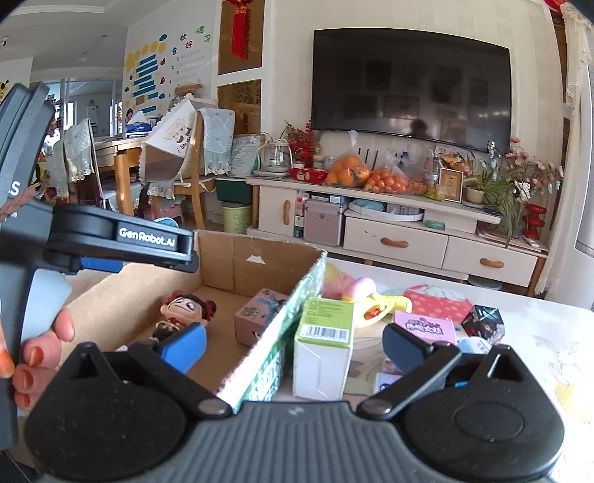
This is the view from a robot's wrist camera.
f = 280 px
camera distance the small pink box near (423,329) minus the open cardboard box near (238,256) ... -148 millimeters
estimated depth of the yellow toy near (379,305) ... 374 millimeters
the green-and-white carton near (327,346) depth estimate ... 223 millimeters
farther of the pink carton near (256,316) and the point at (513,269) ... the point at (513,269)
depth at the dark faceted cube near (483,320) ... 284 millimeters
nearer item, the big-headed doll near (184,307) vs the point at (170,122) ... the big-headed doll near (184,307)
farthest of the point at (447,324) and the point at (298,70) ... the point at (298,70)
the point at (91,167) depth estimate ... 1113 millimeters
